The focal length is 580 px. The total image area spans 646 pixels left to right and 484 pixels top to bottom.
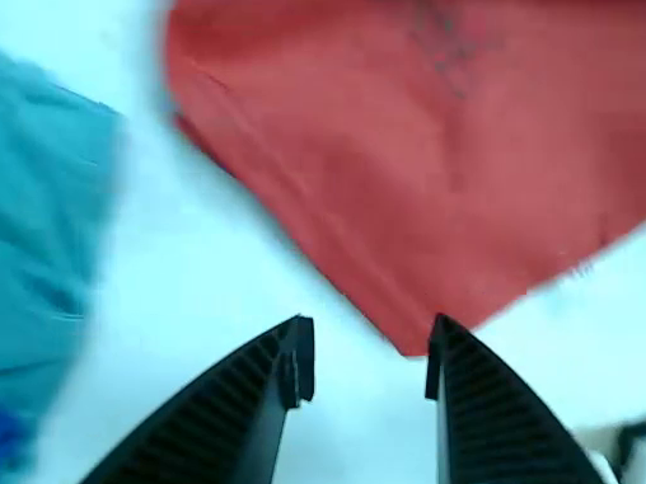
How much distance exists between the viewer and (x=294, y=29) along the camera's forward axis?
0.672ft

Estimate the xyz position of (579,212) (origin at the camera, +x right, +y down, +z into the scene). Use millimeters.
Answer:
(95, -11, 213)

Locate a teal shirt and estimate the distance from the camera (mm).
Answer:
[13,230], 219 mm

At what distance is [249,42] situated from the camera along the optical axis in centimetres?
20.7

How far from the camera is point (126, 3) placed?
0.201 m

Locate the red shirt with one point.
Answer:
(471, 140)

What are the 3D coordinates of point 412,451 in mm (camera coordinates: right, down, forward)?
(39, 91, 251)

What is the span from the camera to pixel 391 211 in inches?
8.62

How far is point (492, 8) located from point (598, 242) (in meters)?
0.093

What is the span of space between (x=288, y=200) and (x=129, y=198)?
0.062 metres

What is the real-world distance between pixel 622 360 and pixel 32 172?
0.775 feet

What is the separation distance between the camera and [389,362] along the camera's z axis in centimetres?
23.8

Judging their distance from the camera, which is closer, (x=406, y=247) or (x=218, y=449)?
(x=218, y=449)

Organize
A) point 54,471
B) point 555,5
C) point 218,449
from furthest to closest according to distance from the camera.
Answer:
1. point 54,471
2. point 555,5
3. point 218,449

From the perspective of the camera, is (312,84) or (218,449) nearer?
(218,449)

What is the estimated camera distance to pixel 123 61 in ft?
0.681

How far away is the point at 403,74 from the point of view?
0.211m

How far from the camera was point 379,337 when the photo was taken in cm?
23.5

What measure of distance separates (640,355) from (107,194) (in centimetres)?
21.5
